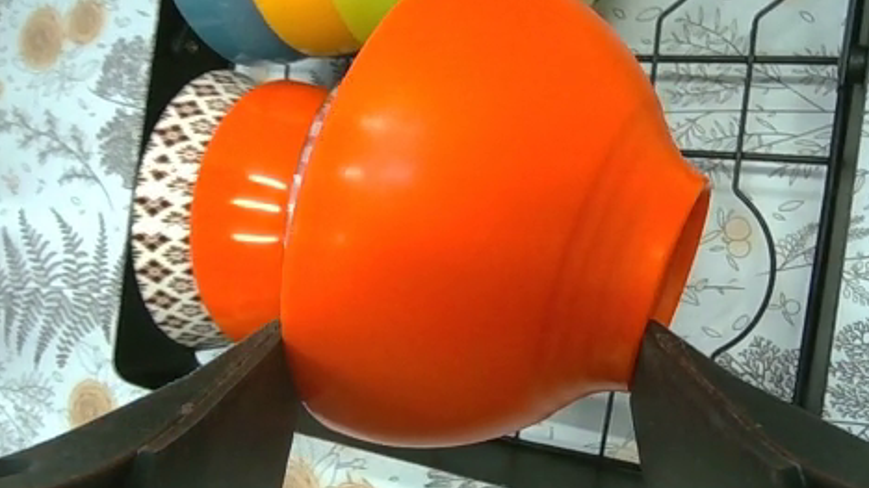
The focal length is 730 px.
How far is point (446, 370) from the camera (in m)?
0.128
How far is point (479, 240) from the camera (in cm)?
12.1
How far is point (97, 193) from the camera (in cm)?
43.5
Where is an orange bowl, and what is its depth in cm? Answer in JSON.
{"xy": [498, 219], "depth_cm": 12.1}
